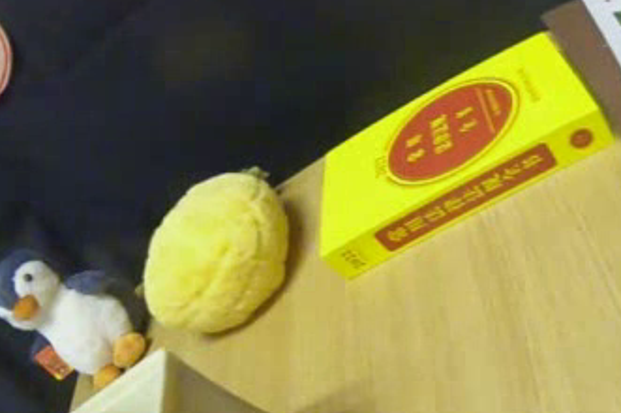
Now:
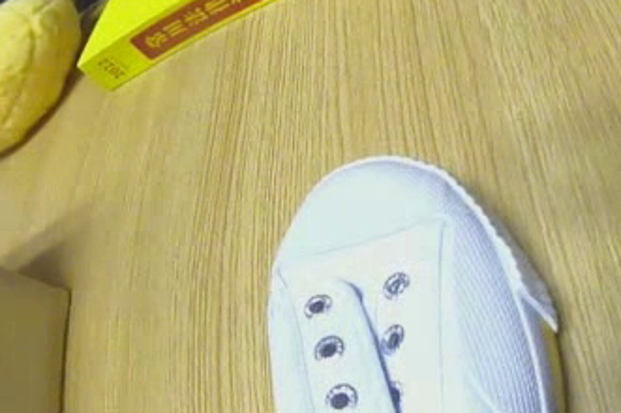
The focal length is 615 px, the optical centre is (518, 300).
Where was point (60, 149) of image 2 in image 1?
[304, 330]
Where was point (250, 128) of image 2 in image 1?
[531, 310]
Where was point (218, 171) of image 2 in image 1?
[512, 346]
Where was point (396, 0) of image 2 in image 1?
out of view
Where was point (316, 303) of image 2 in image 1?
out of view
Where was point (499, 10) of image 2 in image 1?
out of view
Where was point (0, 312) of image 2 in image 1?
out of view
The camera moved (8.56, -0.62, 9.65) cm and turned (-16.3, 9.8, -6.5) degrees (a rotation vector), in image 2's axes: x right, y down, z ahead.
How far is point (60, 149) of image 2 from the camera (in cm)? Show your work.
Same point in image 1: (304, 330)
Lens distortion: too large to triangulate
Estimated depth ~ 35.9 cm
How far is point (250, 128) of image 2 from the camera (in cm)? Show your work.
Same point in image 1: (531, 310)
Lens distortion: too large to triangulate
Estimated depth ~ 28.6 cm
